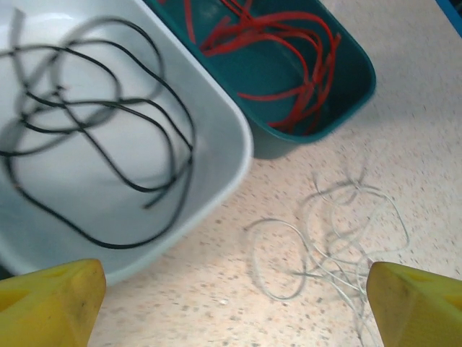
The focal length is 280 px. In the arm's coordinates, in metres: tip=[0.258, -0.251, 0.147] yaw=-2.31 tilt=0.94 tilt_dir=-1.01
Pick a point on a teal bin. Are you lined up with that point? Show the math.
Teal bin: pixel (262, 69)
Going straight down, the gripper lands at: (174, 287)
Error right in the picture ≈ 0.074 m
Error up in the picture ≈ 0.226 m
Picture right, in the arm's axes = (cos(yaw), sin(yaw)) = (cos(-2.31), sin(-2.31)) = (-0.674, -0.739)
Picture up, in the arm's axes = (-sin(yaw), cos(yaw)) = (0.739, -0.674)
Move = error right × picture right + error up × picture up = 0.074 × (-0.674, -0.739) + 0.226 × (0.739, -0.674) = (0.117, -0.207) m
New position = tip + move = (0.258, -0.251) + (0.117, -0.207) = (0.375, -0.458) m
Length of the move = √(0.117² + (-0.207)²) = 0.238 m
Lined up (within 0.02 m)? 0.238 ≥ 0.02, so no
